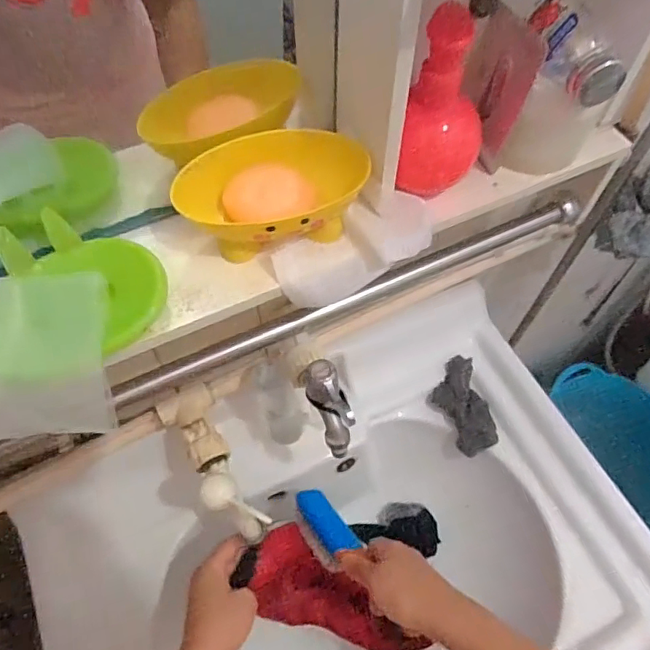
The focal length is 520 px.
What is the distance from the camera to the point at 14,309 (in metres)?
0.297

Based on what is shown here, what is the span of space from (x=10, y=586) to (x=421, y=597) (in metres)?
0.387

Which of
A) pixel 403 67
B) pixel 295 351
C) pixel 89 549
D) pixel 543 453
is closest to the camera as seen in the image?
pixel 403 67

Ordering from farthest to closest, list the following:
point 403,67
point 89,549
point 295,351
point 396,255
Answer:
point 89,549 → point 295,351 → point 396,255 → point 403,67

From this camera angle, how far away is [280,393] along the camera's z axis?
521 mm

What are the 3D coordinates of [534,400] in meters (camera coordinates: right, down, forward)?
(0.260, 0.094, 0.646)

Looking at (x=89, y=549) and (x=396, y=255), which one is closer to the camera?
(x=396, y=255)

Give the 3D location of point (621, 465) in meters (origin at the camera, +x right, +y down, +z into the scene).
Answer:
(0.742, 0.351, 1.299)

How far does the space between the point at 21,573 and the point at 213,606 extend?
0.718 ft

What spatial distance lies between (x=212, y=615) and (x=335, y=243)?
32.5 cm

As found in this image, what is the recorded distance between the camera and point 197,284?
0.343 meters

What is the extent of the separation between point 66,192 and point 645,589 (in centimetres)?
66.2

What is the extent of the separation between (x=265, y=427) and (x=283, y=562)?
0.145 meters

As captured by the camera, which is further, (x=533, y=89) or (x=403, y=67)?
(x=533, y=89)

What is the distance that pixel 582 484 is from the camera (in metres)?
0.596

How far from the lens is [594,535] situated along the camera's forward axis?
576 mm

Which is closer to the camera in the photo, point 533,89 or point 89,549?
point 533,89

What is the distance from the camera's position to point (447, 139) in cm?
34.9

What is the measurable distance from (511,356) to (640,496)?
3.008ft

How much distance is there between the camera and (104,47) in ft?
2.359

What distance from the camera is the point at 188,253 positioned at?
1.170 ft

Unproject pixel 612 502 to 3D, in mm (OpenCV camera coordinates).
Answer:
(321, 198, 581)

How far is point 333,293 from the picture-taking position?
349 millimetres
